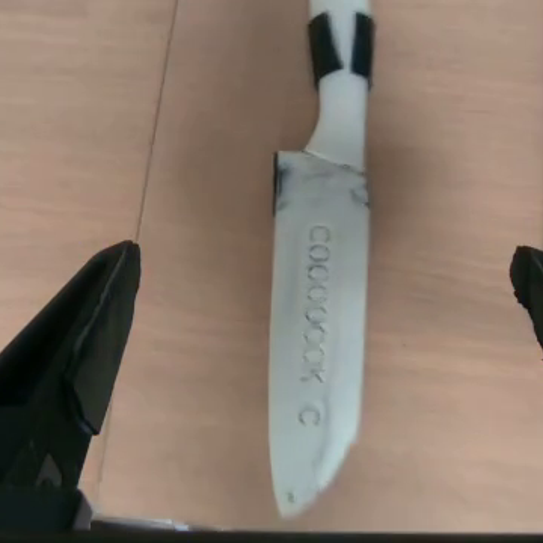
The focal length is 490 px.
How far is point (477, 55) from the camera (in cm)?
21.7
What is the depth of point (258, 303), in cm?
21.6
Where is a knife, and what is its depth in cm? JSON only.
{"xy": [319, 315], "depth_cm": 19.7}
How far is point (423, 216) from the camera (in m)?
0.217
